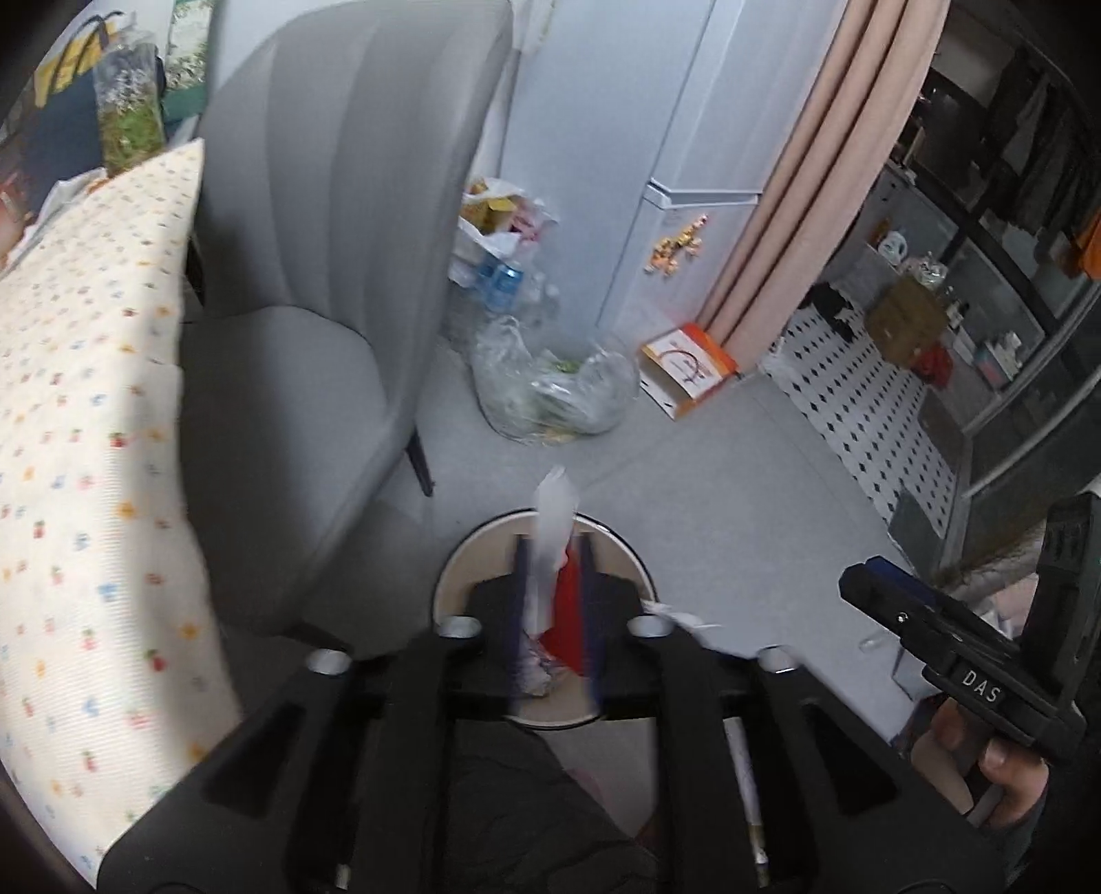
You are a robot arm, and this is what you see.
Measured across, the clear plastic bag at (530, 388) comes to 0.248 m.
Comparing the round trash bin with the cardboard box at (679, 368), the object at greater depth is the cardboard box.
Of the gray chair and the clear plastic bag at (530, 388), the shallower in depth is the gray chair.
